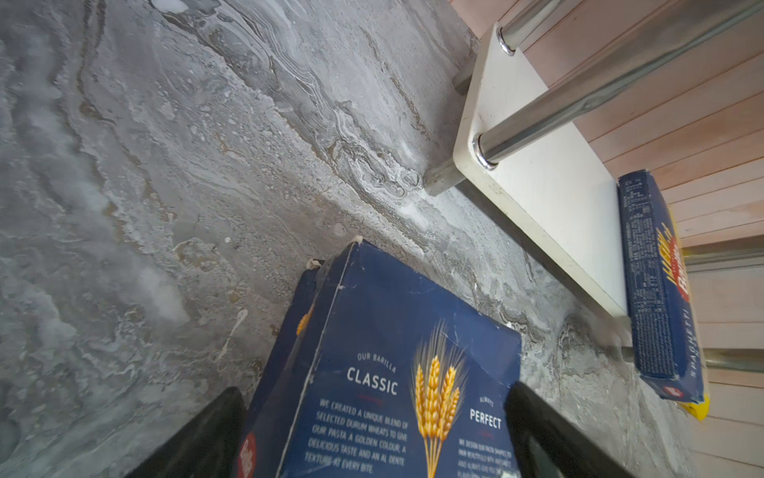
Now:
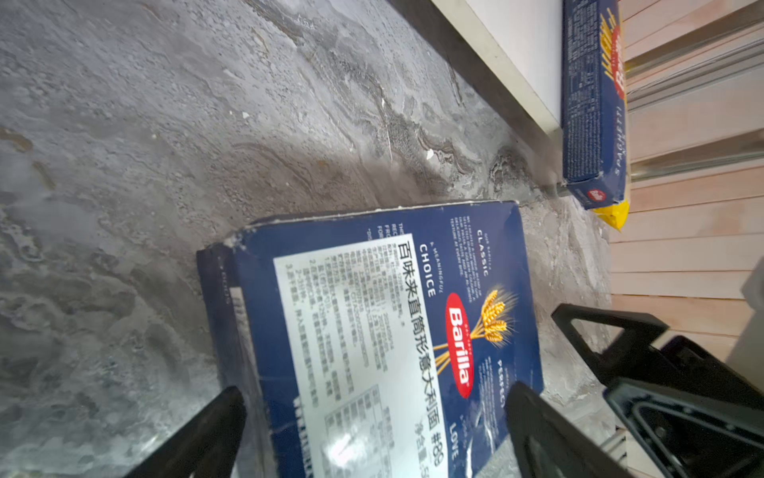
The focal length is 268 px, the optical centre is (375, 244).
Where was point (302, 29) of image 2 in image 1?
[428, 241]
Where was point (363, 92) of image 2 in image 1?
[462, 280]
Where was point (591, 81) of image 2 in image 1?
[655, 284]
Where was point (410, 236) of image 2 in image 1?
hidden
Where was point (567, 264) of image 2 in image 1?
[641, 439]
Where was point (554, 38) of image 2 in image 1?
[615, 239]
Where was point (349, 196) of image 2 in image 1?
hidden
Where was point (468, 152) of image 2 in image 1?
[539, 322]
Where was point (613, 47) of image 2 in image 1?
[672, 256]
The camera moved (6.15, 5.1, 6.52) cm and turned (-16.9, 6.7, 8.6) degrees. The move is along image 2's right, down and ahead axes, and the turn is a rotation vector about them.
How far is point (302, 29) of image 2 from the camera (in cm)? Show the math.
Match in image 1: (428, 241)
Lens distortion: small, but non-square pixels can throw off triangulation
Depth by eye ≈ 17.5 cm
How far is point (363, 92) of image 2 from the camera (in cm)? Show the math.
Match in image 1: (462, 280)
Lens distortion: small, but non-square pixels can throw off triangulation
Depth by eye ≈ 20.2 cm
